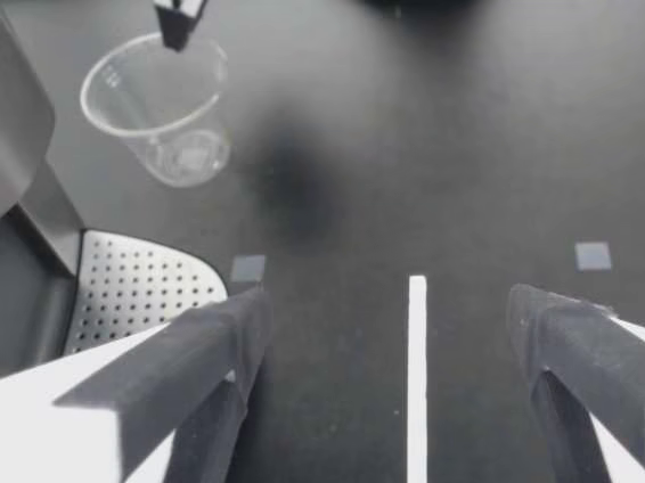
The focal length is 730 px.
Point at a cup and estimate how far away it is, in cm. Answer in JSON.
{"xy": [150, 96], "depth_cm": 49.4}
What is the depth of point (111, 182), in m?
0.50
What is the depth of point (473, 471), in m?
0.37
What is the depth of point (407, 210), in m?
0.46
